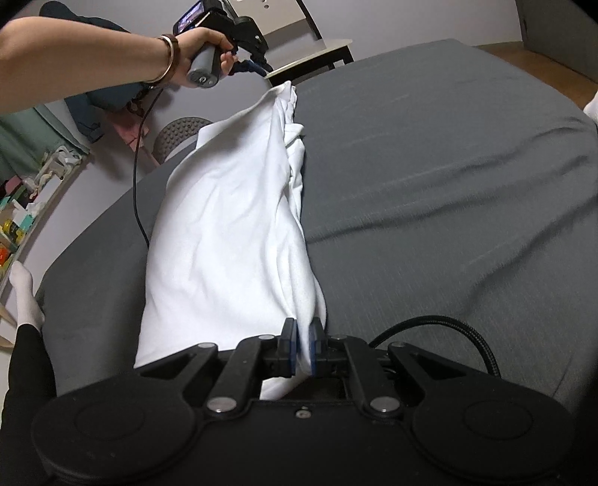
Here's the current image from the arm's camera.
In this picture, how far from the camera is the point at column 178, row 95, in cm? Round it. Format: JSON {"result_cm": 128}
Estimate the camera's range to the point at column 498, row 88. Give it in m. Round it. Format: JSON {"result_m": 0.27}
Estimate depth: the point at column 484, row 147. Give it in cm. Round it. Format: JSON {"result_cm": 22}
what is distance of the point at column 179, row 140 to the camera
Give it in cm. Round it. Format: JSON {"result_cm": 148}
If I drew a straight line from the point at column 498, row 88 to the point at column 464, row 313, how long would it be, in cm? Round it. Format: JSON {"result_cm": 35}
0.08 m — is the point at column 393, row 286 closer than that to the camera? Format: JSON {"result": false}
